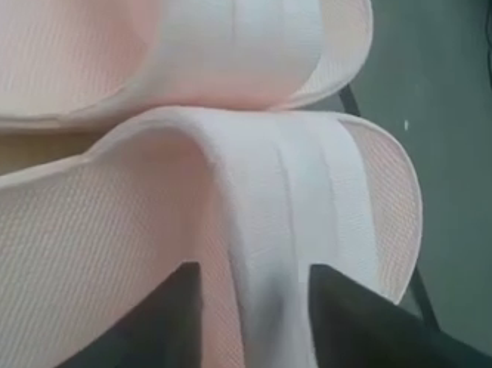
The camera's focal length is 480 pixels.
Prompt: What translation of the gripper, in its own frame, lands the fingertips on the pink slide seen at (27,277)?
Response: 52 mm left, 2 mm up and 7 mm forward to get there.

